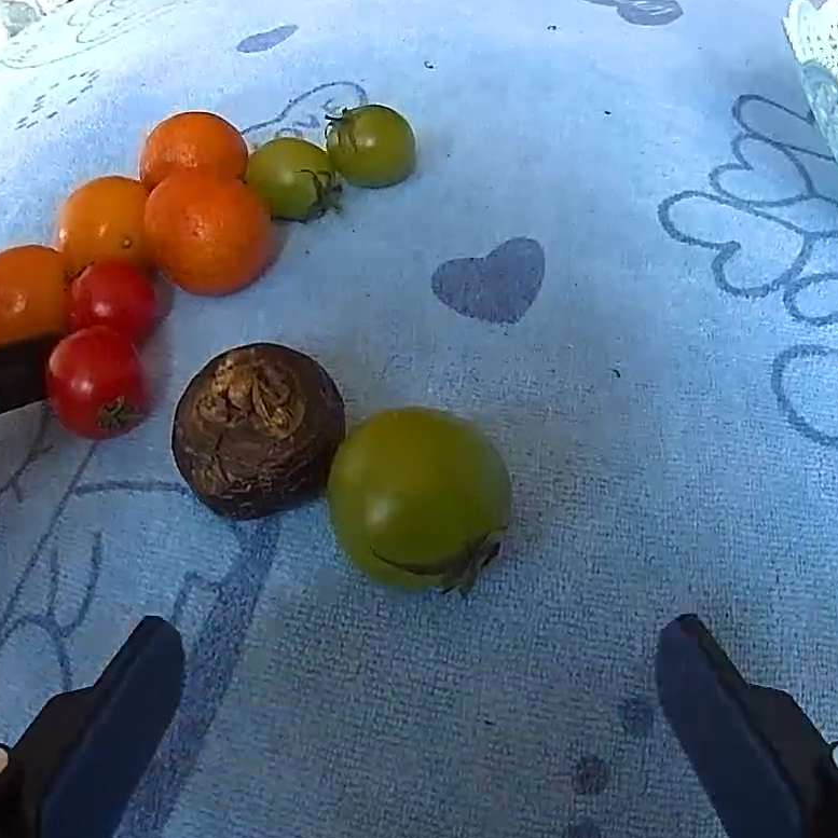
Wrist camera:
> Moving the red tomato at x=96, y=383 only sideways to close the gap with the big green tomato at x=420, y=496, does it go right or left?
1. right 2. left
1
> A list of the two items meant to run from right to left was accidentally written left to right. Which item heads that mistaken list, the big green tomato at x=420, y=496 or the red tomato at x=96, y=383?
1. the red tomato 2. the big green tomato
1
